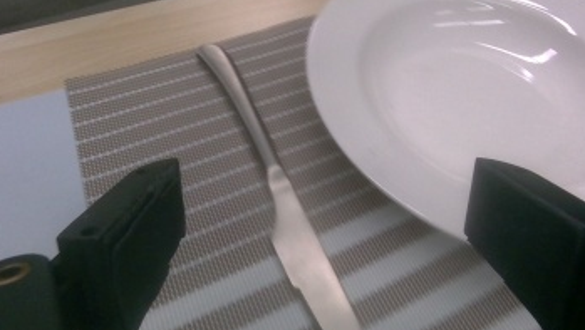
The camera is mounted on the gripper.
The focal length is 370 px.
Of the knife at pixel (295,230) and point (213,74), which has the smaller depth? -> the knife at pixel (295,230)
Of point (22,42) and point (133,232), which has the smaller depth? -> point (133,232)
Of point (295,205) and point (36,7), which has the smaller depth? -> point (295,205)
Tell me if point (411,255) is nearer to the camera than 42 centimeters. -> yep
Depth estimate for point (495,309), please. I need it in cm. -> 16.1 centimeters
